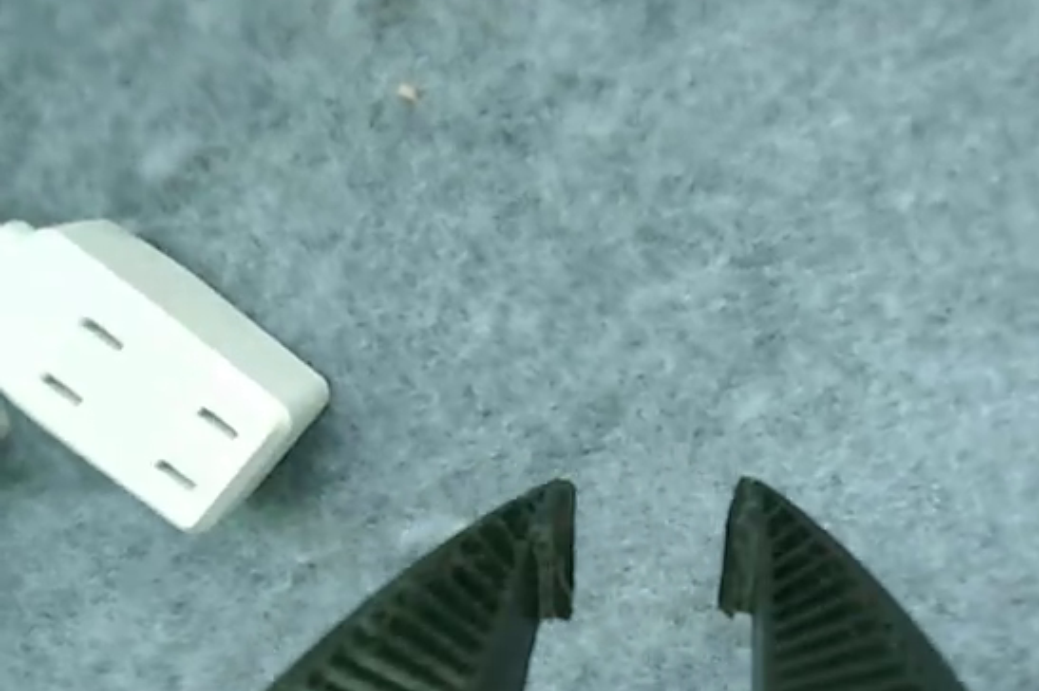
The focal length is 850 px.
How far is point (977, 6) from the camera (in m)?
0.130
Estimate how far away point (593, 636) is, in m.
0.163
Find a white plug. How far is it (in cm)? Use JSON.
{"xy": [128, 357], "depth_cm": 13.4}
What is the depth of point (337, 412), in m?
0.155
